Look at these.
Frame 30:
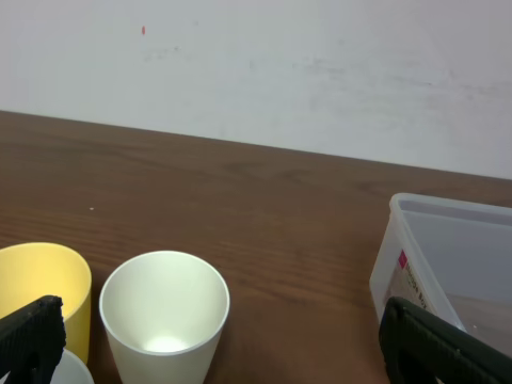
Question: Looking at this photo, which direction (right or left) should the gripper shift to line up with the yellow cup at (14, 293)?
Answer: left

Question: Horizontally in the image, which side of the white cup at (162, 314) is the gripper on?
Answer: right

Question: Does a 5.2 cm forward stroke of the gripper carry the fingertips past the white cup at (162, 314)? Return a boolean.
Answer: false

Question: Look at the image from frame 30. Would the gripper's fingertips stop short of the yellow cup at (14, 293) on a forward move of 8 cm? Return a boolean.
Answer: true

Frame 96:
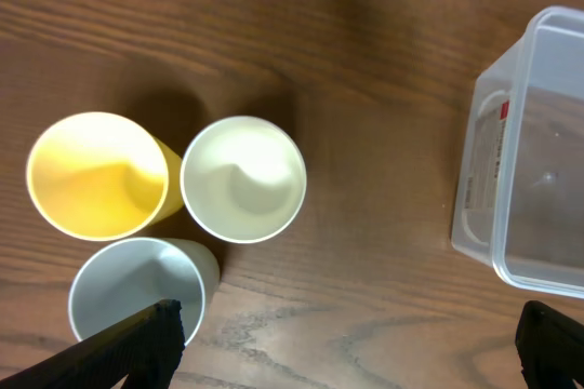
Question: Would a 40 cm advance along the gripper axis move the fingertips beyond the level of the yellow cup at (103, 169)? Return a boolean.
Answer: true

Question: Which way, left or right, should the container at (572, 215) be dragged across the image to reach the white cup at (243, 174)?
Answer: left

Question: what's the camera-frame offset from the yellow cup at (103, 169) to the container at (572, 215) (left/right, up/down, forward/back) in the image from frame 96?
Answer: 39.5 cm right, 3.9 cm down, 7.4 cm forward

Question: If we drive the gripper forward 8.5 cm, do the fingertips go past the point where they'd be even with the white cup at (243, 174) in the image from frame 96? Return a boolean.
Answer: false

